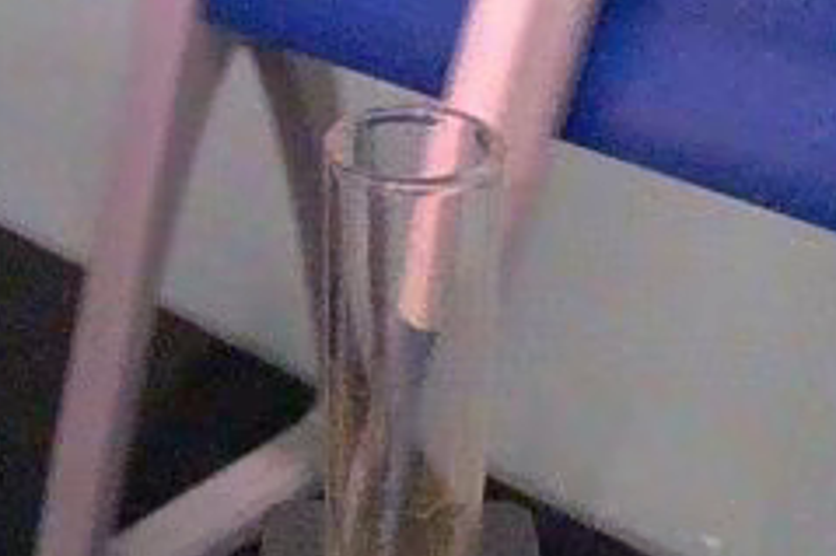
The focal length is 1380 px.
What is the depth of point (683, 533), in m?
0.492
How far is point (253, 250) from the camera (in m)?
0.605
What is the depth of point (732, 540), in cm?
47.9
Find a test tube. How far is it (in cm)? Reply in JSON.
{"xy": [407, 316], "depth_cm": 12.3}
